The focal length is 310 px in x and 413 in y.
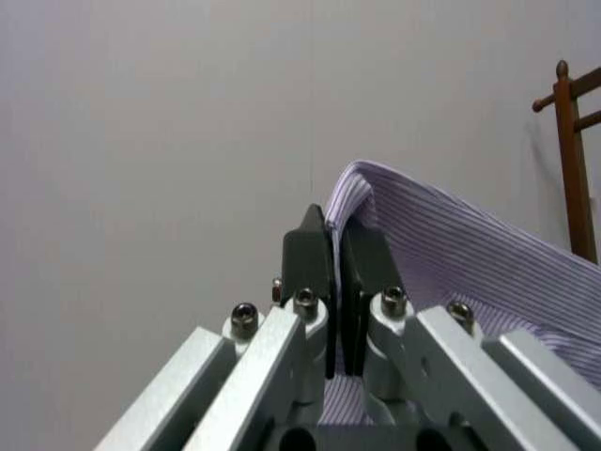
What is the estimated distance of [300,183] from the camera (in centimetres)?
82.9

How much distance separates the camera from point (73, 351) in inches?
25.38

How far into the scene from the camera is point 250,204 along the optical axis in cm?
79.2

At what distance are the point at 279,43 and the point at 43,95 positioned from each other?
23.09 inches

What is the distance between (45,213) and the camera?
68.9 cm

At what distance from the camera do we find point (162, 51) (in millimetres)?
767

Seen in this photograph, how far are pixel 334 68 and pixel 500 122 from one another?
543 millimetres

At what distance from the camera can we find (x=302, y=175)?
2.728 feet

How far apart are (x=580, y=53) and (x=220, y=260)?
126.1 centimetres

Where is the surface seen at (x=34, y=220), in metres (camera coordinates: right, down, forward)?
(-0.596, -0.012, 0.681)

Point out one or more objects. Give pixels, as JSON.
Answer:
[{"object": "wood rack", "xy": [570, 159]}, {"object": "stripy shirt", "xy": [451, 250]}]

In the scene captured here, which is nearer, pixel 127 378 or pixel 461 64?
pixel 127 378

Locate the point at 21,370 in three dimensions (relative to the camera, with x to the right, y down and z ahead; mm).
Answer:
(-568, 220, 620)

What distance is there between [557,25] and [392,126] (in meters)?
0.664

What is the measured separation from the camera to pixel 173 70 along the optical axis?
77.2 cm

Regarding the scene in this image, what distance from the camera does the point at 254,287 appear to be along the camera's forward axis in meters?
0.754
